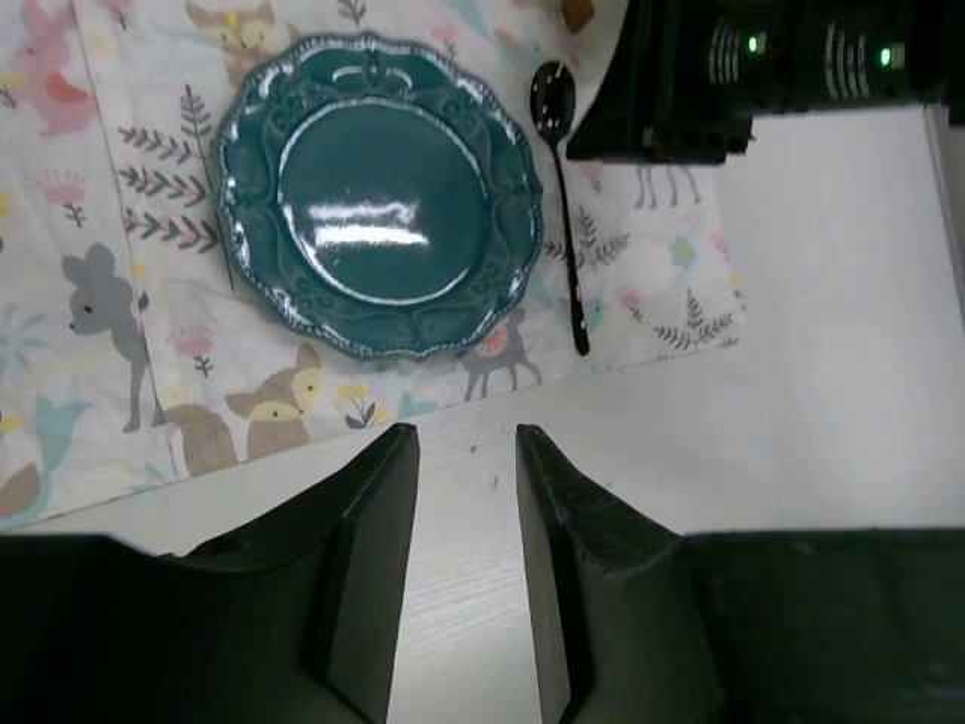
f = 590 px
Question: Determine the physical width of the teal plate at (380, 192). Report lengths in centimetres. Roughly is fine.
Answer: 20 cm

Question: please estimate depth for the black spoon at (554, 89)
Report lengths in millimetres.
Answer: 415 mm

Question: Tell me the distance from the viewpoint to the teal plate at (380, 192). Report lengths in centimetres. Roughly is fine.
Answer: 37 cm

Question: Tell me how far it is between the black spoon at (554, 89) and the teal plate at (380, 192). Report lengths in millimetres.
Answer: 151 mm

